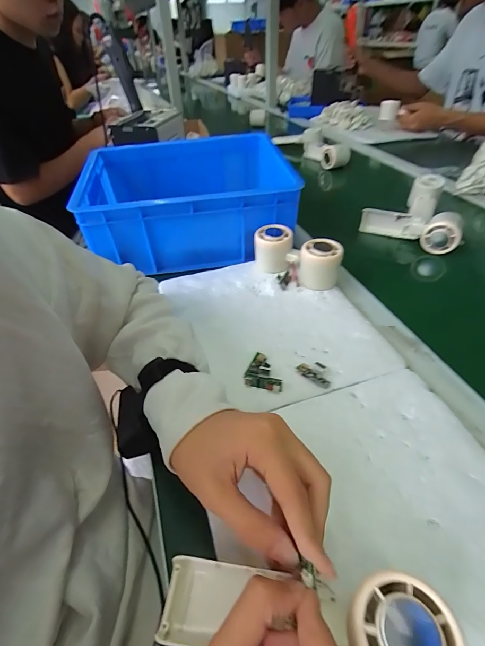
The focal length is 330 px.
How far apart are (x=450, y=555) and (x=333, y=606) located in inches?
4.15

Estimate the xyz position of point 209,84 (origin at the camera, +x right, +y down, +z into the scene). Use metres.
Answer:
(-0.231, -1.660, 2.292)

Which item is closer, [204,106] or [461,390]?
[461,390]

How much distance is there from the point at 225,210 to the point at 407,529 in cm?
42.6

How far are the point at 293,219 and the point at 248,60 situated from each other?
1847mm

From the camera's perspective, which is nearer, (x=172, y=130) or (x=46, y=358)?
(x=46, y=358)

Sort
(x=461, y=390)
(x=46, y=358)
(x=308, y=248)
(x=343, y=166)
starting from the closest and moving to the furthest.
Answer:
1. (x=46, y=358)
2. (x=461, y=390)
3. (x=308, y=248)
4. (x=343, y=166)

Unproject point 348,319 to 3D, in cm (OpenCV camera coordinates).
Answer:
(13.7, -0.5, 42.8)

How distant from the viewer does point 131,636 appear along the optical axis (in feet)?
1.01

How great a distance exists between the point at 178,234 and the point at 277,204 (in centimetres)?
15.7

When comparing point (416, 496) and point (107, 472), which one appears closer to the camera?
point (416, 496)

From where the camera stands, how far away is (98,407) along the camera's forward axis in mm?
298

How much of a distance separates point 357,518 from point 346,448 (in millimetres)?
56

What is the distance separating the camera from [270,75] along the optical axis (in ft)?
5.28

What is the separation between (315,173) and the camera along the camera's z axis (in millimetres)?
952

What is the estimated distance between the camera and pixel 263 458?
0.22m

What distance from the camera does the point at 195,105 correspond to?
6.937 ft

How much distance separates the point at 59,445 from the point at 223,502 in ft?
0.54

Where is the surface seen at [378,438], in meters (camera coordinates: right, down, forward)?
(0.128, 0.109, 0.309)

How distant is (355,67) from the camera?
1.30m

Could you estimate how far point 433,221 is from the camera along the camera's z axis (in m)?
0.55

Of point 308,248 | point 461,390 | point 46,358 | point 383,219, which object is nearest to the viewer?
point 46,358

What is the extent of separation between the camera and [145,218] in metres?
0.47
